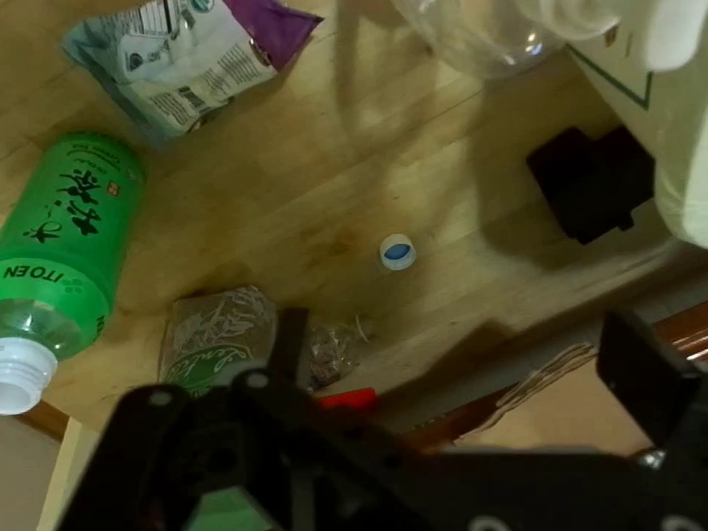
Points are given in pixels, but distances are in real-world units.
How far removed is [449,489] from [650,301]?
575 mm

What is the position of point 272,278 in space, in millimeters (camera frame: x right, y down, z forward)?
(-73, 12, 483)

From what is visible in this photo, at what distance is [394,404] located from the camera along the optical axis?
2.032 feet

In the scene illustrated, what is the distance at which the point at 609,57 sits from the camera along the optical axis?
289 millimetres

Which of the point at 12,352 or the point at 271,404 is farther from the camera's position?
the point at 12,352

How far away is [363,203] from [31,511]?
6.169ft

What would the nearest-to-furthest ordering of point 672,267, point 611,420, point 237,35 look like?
1. point 237,35
2. point 611,420
3. point 672,267

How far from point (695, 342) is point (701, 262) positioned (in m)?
0.202

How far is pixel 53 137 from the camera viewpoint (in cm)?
37.3

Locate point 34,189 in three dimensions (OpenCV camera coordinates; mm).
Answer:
(-184, -43, 310)

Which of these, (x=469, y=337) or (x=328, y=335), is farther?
(x=469, y=337)

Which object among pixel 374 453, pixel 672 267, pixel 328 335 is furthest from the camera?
pixel 672 267

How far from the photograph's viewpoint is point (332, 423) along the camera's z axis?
0.093 metres

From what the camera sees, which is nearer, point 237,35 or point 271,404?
point 271,404

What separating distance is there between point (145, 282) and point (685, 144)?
0.401 meters

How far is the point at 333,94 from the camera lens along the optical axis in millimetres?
386

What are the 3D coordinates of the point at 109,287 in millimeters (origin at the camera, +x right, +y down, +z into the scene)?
(-131, 12, 288)

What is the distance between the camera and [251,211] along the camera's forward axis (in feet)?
1.429

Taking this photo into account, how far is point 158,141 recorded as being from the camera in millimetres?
361

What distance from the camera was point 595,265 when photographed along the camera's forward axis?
53.9cm

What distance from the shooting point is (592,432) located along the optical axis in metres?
0.421

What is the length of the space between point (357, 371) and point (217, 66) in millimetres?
370

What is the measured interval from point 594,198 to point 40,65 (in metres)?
0.403
